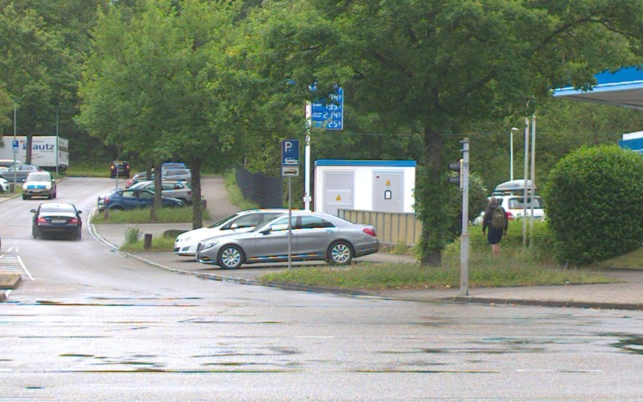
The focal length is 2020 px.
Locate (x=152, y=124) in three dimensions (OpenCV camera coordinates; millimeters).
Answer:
(-5662, -2551, 67639)

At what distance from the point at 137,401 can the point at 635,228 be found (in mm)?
32599

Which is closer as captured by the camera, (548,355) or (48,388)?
(48,388)

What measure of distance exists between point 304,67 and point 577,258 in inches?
388

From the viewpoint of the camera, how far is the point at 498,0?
40976 mm

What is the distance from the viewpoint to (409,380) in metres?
19.4

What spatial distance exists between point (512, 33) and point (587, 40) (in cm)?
261

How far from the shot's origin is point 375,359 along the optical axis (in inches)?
878

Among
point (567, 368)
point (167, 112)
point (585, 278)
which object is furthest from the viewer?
point (167, 112)

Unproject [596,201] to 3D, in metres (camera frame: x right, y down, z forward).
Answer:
(6.61, 0.01, 48.46)

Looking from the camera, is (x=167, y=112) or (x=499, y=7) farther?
(x=167, y=112)

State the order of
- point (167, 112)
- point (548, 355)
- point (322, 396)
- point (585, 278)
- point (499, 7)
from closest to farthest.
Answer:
1. point (322, 396)
2. point (548, 355)
3. point (499, 7)
4. point (585, 278)
5. point (167, 112)

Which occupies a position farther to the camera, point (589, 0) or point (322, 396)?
point (589, 0)

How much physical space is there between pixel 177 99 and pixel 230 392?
166 feet

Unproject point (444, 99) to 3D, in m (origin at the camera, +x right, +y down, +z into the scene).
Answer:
(2.74, -2.25, 45.06)

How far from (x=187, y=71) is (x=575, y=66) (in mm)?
23396

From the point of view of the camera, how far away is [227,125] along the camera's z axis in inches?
2626

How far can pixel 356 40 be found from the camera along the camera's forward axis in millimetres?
42186

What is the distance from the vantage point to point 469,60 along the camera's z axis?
142 ft

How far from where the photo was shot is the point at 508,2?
135ft

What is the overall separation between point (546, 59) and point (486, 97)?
182 cm

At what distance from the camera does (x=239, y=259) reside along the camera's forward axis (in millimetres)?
55319

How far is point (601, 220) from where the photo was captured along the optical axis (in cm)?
4844
